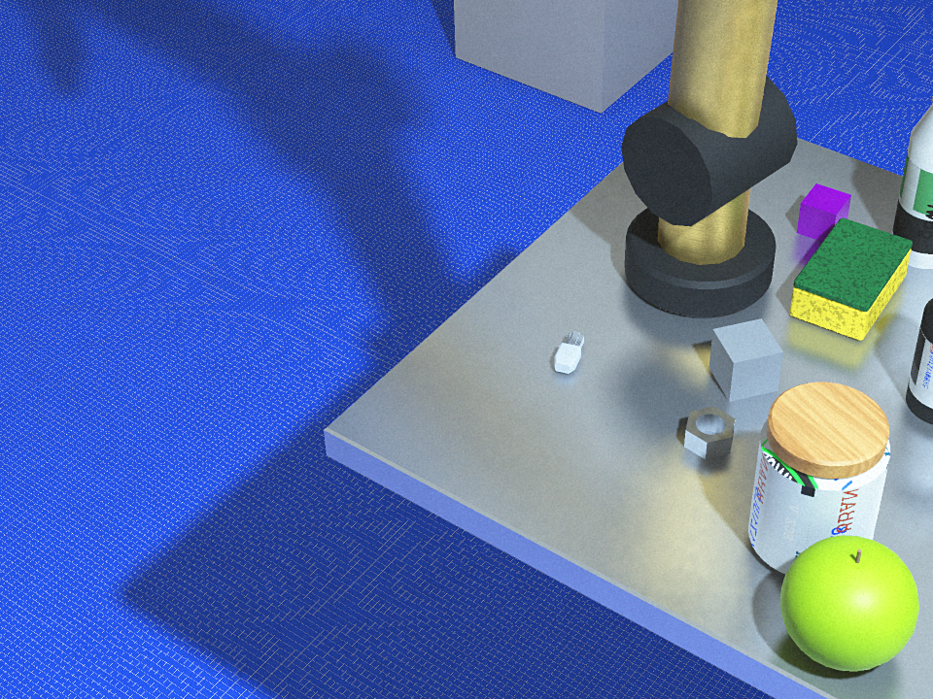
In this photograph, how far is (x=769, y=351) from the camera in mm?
1191

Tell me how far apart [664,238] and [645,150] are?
8.6 cm

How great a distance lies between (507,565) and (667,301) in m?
0.755

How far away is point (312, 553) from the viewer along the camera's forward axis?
1.982m

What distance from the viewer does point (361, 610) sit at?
1918mm

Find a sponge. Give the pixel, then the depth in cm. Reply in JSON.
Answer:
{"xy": [850, 279], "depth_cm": 125.2}

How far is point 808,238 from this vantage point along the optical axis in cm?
134.5

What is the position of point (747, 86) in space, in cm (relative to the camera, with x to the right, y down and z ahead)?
(19.5, -18.2, 116.4)

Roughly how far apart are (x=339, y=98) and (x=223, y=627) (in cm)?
106.8

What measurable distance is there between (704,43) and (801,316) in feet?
0.793

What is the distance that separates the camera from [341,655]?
1.871 m

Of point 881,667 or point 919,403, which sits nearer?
point 881,667

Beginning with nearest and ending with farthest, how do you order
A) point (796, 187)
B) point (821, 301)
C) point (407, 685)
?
1. point (821, 301)
2. point (796, 187)
3. point (407, 685)

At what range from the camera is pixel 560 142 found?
2.588 meters

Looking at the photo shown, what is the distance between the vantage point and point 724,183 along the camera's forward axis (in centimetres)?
119.1

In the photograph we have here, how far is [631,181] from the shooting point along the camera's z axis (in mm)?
1247

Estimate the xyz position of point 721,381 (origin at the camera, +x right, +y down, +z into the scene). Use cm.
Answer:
(18.5, 2.3, 121.5)

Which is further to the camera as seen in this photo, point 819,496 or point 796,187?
point 796,187
